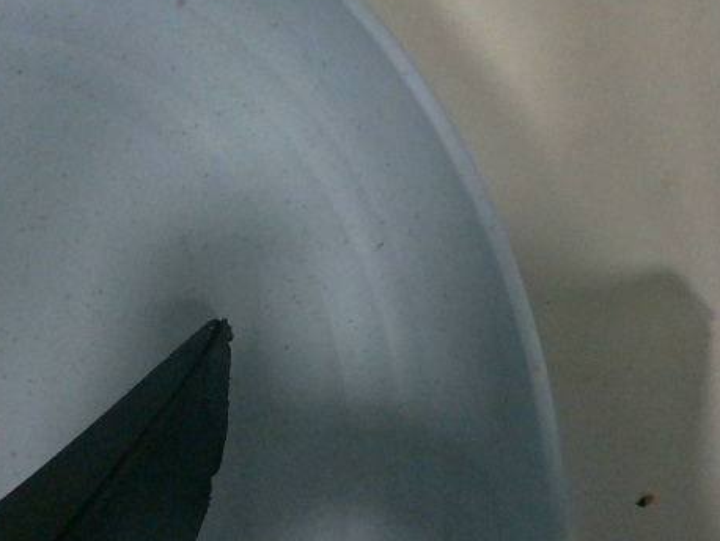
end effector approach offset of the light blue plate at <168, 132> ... 2.7 centimeters
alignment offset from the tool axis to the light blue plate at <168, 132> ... Left by 5.2 centimeters; up by 2.1 centimeters
